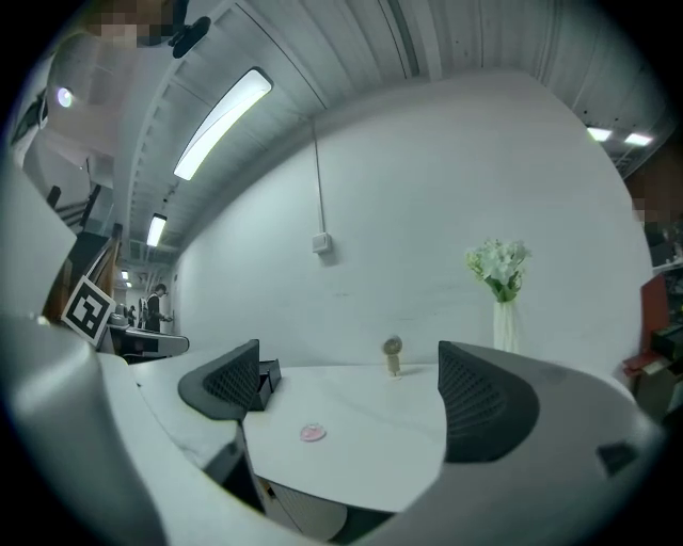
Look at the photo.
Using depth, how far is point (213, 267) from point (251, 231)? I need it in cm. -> The distance separating point (213, 267) and point (251, 231) is roughly 79.5 cm.
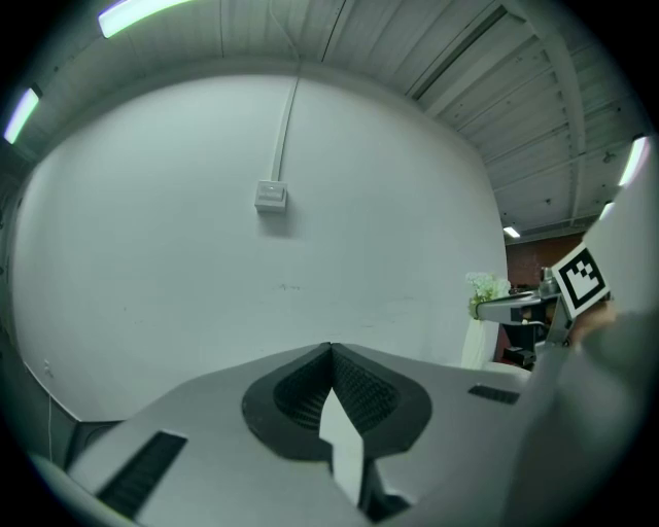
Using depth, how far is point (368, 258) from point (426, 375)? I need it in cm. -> The distance separating point (368, 258) and point (426, 375) is roughly 49.4 cm.
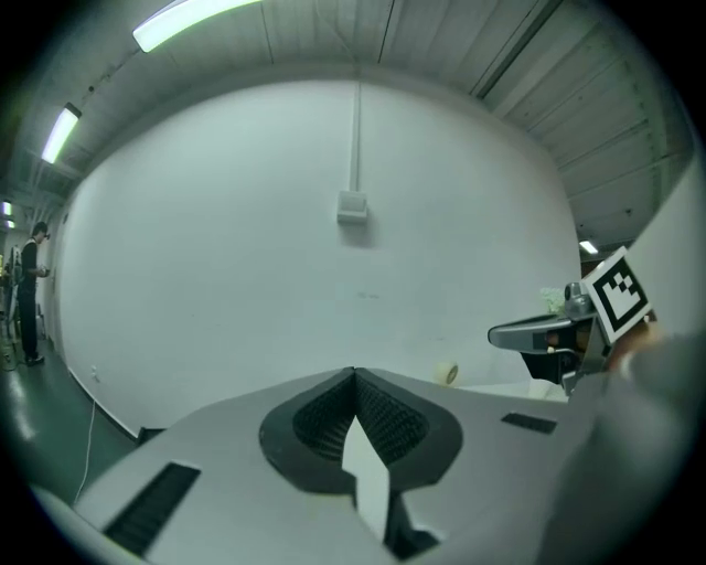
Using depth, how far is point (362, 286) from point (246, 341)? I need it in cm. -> The distance separating point (362, 286) and point (246, 341) is roughly 41.5 cm.
